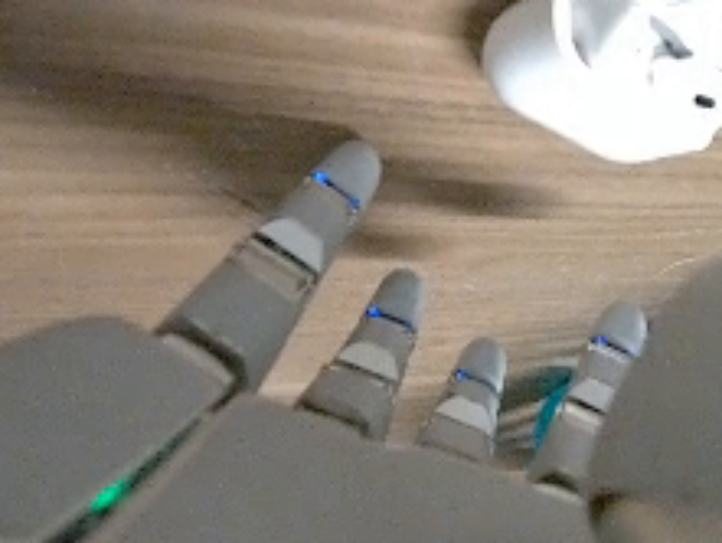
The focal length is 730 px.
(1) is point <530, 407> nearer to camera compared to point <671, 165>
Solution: No
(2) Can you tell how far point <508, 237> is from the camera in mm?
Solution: 242
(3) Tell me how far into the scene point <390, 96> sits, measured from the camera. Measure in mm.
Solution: 186
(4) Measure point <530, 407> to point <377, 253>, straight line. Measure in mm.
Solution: 173
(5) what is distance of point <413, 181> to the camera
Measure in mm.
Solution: 214
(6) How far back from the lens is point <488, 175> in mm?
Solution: 215
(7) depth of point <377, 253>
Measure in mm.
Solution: 241
